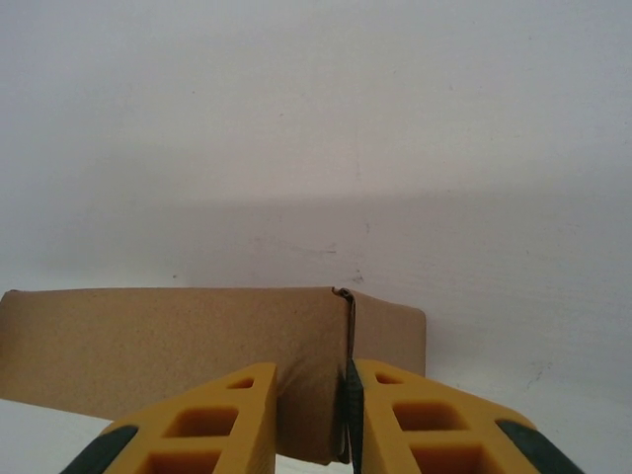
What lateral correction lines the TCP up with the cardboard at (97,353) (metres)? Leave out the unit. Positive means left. 0.075
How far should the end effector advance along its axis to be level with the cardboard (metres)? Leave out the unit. 0.030
